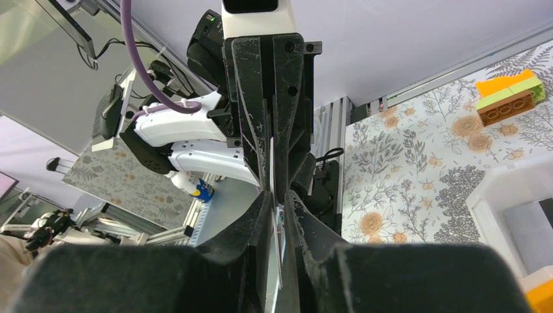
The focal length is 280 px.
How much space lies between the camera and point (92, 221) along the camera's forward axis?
203.3 centimetres

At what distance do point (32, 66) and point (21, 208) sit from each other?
56.17 inches

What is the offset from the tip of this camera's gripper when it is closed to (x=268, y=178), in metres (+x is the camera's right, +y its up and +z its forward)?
(-0.006, 0.006, 0.038)

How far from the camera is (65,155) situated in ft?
8.767

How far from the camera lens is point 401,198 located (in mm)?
455

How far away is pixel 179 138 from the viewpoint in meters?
0.453

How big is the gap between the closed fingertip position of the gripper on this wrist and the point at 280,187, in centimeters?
3.8

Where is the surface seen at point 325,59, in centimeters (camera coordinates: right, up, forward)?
(10.9, 23.3, 65.7)

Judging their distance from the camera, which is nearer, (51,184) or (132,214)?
(132,214)

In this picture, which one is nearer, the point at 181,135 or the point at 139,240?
the point at 181,135

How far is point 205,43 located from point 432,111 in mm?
427

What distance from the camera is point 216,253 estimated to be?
0.219ft

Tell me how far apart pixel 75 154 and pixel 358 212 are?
2.042m

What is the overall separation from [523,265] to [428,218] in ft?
0.385

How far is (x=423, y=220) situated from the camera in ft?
1.341

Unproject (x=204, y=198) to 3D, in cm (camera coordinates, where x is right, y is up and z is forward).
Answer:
(-23.1, -12.0, 87.4)

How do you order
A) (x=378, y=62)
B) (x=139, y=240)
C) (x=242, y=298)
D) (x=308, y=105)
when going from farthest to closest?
(x=139, y=240) → (x=378, y=62) → (x=308, y=105) → (x=242, y=298)

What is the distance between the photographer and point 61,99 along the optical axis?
1810 mm

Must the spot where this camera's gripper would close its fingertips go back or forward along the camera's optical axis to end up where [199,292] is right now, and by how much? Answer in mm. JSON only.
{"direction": "back", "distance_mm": 107}

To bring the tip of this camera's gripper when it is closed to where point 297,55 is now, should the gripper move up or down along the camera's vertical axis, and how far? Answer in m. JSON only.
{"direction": "up", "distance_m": 0.094}

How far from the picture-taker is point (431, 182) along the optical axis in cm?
43.5

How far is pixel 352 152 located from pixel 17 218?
10.118 ft

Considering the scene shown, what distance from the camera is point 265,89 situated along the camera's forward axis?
21.1 centimetres

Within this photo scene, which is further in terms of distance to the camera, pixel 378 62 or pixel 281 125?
pixel 378 62

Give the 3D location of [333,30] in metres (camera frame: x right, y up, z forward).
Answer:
(0.116, 0.276, 0.598)

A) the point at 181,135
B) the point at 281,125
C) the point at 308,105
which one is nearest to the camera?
the point at 281,125

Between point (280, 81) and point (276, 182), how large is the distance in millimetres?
75
